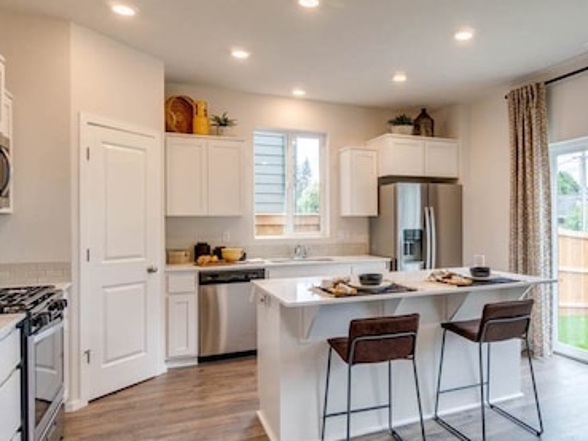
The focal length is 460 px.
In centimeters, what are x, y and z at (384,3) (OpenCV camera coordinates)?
(63, -147, 308)

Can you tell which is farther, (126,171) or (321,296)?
(126,171)

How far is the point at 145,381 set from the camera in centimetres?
424

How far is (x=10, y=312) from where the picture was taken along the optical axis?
2453mm

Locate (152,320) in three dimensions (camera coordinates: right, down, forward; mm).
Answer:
(-1216, 891, 4325)

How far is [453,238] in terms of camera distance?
5316mm

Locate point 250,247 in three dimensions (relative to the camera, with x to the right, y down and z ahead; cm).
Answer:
(-46, 31, 543)

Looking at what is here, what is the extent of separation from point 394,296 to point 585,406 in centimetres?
183

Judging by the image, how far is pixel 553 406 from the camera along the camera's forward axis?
3.12 metres

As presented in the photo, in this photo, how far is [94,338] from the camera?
3862mm

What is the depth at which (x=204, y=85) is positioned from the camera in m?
5.21

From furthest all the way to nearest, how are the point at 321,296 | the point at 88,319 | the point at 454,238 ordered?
1. the point at 454,238
2. the point at 88,319
3. the point at 321,296

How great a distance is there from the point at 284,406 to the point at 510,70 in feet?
12.1

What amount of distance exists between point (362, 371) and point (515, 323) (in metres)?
1.03

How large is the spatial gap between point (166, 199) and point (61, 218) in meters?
1.20

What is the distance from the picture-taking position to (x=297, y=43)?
3876 millimetres

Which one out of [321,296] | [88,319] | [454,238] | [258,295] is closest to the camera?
[321,296]

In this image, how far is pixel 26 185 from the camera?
3.69 meters

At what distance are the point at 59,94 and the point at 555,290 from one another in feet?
15.4

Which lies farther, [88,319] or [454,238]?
[454,238]

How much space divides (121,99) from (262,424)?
2820 millimetres

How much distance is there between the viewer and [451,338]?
3166 mm

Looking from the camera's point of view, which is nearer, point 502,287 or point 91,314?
point 502,287
